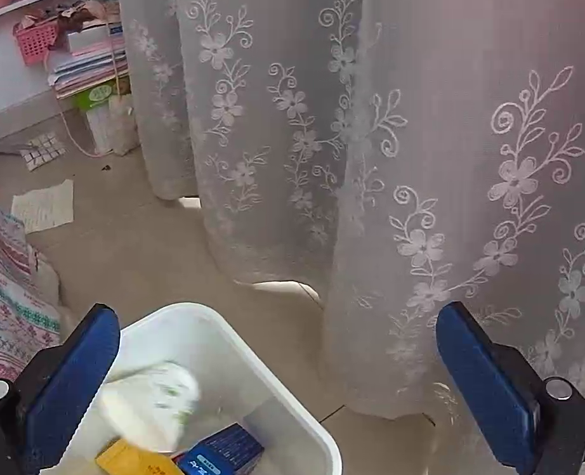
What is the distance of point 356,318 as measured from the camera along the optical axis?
36.9 cm

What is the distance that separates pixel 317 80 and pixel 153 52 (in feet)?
1.121

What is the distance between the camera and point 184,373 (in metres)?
0.401

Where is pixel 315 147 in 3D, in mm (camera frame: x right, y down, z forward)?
(28, -109, 465)

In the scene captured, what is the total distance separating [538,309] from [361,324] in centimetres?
16.7

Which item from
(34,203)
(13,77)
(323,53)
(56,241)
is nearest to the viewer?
(323,53)

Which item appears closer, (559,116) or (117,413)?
(559,116)

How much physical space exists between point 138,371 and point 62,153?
2.872 feet

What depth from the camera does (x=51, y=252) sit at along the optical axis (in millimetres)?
729

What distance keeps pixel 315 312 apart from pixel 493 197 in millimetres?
454

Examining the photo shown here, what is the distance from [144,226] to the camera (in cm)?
78.7

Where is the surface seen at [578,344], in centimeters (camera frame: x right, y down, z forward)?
(20.3, 8.2, 21.7)

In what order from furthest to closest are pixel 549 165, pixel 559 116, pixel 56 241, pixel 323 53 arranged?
pixel 56 241, pixel 323 53, pixel 549 165, pixel 559 116

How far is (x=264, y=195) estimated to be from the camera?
526mm

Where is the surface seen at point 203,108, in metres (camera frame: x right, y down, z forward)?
(-0.106, -0.153, 0.442)

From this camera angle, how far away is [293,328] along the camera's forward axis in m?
0.635

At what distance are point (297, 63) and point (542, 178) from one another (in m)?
0.277

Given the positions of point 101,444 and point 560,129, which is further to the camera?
point 101,444

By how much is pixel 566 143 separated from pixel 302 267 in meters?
0.467

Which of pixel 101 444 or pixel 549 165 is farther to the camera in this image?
pixel 101 444

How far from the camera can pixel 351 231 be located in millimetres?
328

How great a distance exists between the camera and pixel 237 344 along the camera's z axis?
13.07 inches

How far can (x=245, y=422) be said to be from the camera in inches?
15.53
